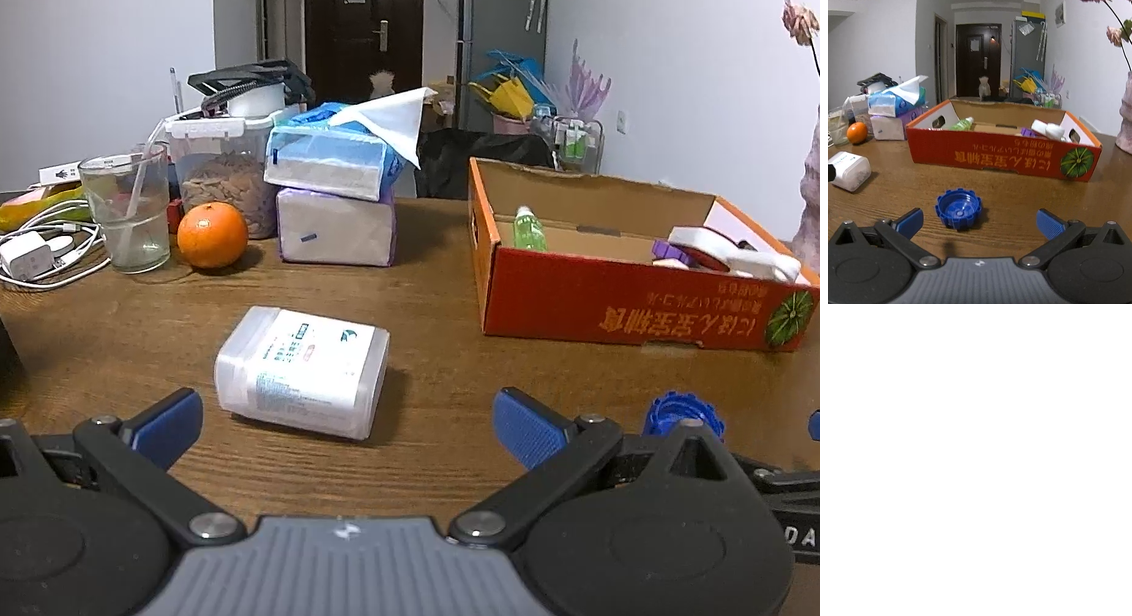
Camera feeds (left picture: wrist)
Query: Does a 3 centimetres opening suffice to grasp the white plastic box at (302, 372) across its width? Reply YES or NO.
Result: NO
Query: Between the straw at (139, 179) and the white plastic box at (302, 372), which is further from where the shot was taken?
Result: The straw
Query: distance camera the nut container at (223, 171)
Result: 42.4 centimetres
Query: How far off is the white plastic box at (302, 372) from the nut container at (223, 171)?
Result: 27.0 centimetres
